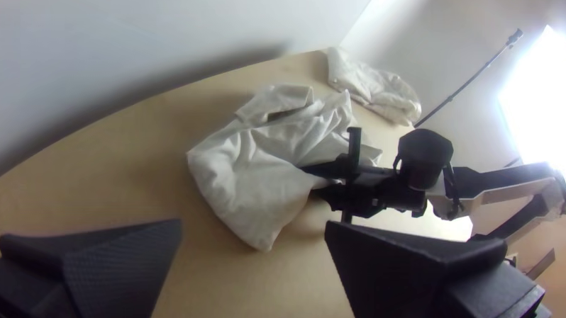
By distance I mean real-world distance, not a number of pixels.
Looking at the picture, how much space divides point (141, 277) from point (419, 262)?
0.276 ft

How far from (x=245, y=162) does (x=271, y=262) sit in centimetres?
14.9

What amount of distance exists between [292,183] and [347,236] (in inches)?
10.62

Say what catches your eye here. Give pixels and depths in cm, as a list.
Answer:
- t-shirt (256, 167): 35.4 cm

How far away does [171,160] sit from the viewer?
0.331m

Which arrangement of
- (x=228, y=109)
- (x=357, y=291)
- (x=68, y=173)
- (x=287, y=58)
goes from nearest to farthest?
(x=357, y=291) → (x=68, y=173) → (x=228, y=109) → (x=287, y=58)

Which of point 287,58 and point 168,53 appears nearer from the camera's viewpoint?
point 168,53

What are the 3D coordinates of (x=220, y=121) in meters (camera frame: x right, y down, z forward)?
(-0.104, -0.064, 0.398)

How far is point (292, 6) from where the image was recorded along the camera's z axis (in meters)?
0.584

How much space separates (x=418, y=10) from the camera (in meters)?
1.259

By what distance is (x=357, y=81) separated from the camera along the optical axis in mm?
591

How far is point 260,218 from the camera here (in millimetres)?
328

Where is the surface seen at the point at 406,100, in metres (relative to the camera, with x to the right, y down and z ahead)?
(0.341, -0.157, 0.595)

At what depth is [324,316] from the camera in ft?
1.031

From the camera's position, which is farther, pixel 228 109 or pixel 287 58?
pixel 287 58

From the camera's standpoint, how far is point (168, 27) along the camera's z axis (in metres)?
0.386

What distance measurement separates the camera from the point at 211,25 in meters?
0.463

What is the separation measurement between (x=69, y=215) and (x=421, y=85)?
205.2cm
